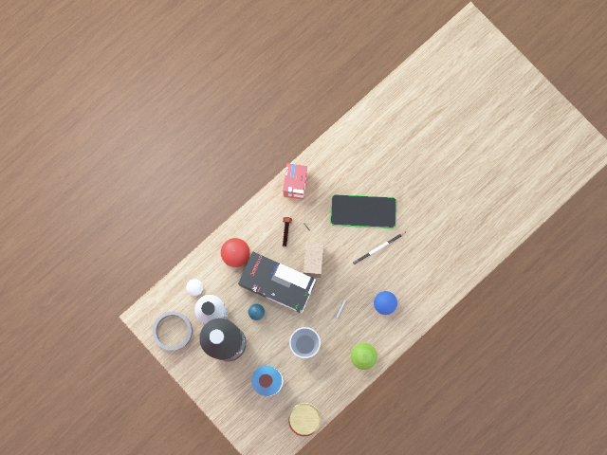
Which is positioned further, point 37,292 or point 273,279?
point 37,292

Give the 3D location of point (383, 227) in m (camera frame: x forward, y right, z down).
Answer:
(2.592, 0.193, -0.001)

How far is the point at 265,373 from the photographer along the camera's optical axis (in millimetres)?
2391

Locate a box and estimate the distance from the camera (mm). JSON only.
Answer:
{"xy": [313, 259], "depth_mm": 2500}

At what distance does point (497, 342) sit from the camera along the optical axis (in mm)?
3262

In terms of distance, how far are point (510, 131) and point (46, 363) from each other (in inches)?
61.87

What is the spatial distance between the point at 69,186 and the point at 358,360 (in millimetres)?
1277

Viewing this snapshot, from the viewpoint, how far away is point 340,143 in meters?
2.63

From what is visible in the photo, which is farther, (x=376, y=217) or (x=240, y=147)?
(x=240, y=147)

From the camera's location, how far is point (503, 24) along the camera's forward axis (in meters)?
3.41

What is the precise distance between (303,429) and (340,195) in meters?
0.57

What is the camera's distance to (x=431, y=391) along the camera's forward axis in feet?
10.63

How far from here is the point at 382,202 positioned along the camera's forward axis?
2601 mm

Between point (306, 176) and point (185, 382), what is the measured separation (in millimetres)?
573

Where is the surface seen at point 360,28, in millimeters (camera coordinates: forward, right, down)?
(3413, 182, -631)

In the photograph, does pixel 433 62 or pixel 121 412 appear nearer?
pixel 433 62

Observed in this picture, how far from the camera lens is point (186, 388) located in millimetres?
2546

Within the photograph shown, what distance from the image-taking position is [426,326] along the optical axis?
256.4cm
